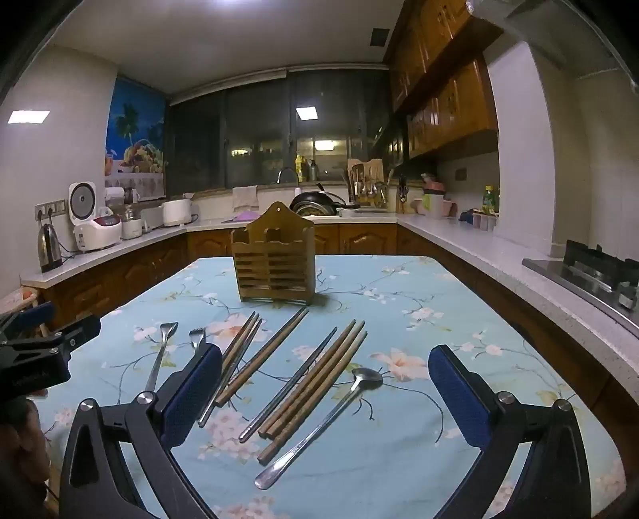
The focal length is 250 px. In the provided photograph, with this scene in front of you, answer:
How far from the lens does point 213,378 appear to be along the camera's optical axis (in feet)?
0.29

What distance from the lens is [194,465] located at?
0.450 ft

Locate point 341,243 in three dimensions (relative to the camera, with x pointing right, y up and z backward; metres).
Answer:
(0.103, 0.181, -1.488)

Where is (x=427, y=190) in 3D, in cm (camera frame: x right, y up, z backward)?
(77.4, 62.6, -167.2)

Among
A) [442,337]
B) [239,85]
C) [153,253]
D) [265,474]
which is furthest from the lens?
[239,85]

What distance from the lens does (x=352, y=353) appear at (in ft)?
0.98

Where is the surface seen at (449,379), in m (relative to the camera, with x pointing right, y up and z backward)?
(0.049, -0.042, -0.082)

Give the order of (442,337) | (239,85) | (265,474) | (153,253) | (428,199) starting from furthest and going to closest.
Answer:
(239,85) > (428,199) > (153,253) > (442,337) > (265,474)

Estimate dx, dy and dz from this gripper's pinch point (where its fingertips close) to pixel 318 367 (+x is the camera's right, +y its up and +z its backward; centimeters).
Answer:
(-0.9, -7.2, -14.2)

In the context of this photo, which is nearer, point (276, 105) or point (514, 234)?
point (514, 234)

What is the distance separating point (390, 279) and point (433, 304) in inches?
5.81

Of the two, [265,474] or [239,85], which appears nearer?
[265,474]

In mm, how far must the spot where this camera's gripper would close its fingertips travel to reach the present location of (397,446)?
129

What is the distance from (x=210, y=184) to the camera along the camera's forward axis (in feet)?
6.80

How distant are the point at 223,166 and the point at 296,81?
1.07m

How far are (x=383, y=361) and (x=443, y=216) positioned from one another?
1.54 metres

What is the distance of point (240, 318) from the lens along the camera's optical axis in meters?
0.40

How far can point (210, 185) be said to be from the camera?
2077mm

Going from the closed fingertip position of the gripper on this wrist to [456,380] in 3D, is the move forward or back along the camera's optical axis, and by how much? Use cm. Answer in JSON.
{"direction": "back", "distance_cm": 5.2}

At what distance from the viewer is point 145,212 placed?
147.6 cm

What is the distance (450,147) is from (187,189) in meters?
2.31

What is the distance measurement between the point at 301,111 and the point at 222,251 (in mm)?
1423

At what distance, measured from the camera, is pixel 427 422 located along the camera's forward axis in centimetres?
18.3

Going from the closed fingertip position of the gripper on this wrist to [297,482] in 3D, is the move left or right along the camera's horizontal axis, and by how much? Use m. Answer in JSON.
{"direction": "left", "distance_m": 0.022}

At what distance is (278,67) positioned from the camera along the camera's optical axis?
166.2 centimetres

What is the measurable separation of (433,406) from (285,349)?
0.647 feet
